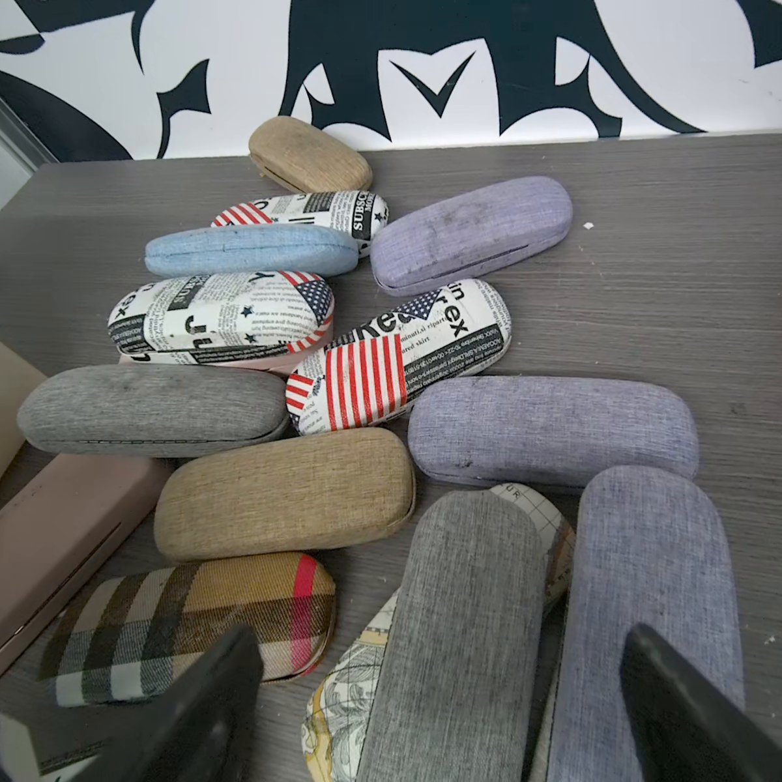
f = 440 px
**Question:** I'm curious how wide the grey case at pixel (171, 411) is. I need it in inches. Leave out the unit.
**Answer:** 2.3

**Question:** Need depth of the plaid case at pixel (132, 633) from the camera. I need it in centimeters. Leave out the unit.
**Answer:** 22.3

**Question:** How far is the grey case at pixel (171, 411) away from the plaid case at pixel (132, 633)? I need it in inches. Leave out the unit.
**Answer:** 4.5

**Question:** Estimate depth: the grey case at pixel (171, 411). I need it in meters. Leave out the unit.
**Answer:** 0.269

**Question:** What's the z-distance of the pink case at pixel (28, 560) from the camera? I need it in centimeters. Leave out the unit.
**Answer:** 26.4

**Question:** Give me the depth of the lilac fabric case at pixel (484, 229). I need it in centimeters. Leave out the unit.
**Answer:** 31.9

